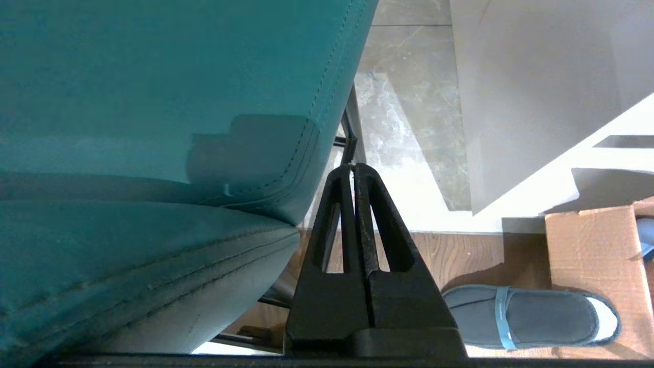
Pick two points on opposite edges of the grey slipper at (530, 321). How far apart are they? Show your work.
Actual size ≈ 9.1 cm
Endpoints: (529, 347), (533, 290)
Apparent size = sqrt((533 - 529)^2 + (347 - 290)^2) = 57 px
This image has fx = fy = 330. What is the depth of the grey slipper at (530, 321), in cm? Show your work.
Depth = focal length * actual size / apparent size = 330 * 9.1 / 57 = 52.7 cm
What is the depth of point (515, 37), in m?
0.556
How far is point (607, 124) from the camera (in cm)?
33.2
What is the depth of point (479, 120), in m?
0.707
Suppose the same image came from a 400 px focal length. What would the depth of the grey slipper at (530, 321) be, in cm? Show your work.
Depth = focal length * actual size / apparent size = 400 * 9.1 / 57 = 63.9 cm
